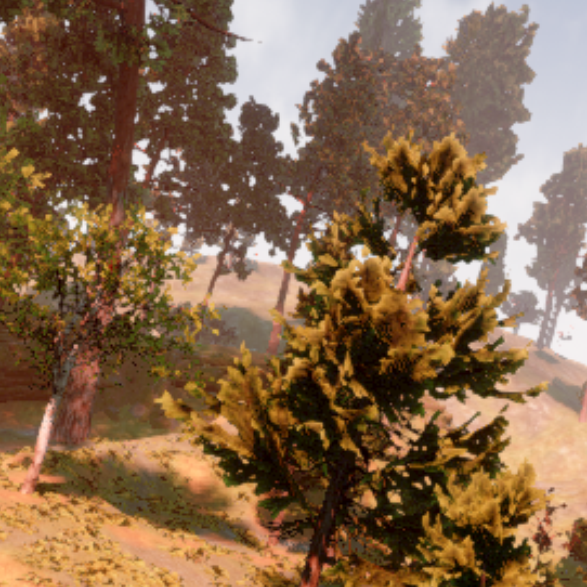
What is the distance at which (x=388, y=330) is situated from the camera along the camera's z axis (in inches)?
540

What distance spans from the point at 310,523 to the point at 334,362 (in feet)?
14.1

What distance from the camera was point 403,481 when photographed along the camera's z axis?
15213mm

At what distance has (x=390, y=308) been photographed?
13.4 meters

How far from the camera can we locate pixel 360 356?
46.8 ft

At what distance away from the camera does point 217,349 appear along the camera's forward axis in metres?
55.1

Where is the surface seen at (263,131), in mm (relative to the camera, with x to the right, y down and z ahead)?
(-2508, -14638, 65662)

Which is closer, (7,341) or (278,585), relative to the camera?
(278,585)

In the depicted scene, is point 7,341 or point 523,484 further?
point 7,341

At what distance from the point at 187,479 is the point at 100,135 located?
24.8 m

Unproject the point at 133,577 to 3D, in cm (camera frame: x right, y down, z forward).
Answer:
(-457, 824, 1968)

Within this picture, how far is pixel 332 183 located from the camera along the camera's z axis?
197 ft

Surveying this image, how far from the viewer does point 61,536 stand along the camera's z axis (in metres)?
20.4

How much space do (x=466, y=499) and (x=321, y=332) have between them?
6.16 metres

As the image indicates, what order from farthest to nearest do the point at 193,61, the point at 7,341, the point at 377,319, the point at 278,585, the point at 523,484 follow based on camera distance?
the point at 193,61 → the point at 7,341 → the point at 278,585 → the point at 377,319 → the point at 523,484

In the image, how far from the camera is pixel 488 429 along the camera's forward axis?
14.6m

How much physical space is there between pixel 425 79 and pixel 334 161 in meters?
20.8

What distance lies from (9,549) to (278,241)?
4838 cm

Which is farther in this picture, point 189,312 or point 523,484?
point 189,312

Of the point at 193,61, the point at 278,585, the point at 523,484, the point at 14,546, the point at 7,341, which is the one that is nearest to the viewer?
the point at 523,484

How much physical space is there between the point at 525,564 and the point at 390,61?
75.2 meters

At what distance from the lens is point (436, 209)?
1619 centimetres

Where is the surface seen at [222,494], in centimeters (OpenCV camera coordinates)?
(-363, 1062, 3572)
